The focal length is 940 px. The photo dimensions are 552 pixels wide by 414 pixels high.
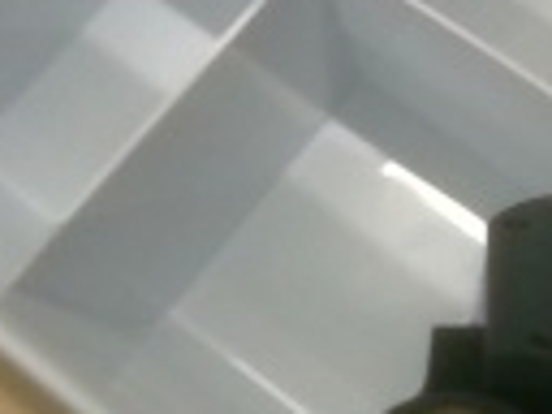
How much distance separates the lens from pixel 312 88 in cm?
19.8

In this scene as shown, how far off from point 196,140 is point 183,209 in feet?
0.056

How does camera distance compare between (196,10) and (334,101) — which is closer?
(334,101)

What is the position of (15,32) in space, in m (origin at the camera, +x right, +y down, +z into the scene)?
(-0.054, -0.038, 0.221)

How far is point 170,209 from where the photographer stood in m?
0.182

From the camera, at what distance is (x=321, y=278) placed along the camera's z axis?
204mm

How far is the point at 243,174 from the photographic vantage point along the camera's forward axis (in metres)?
0.197

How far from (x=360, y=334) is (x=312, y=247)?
0.022 m

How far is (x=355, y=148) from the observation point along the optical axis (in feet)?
0.690

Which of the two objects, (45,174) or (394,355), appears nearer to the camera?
(394,355)

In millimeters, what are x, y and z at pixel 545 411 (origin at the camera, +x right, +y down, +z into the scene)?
(22, 17, 75)

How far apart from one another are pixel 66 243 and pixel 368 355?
0.219 ft

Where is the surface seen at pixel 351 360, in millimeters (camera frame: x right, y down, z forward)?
(16, 32, 197)

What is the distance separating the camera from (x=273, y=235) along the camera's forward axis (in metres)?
0.209

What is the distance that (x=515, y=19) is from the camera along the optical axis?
21.1cm

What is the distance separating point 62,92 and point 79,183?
2.3cm

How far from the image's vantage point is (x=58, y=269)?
165mm

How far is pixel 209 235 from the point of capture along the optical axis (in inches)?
7.93

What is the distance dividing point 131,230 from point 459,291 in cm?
6.7

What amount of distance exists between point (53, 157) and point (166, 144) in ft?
0.219
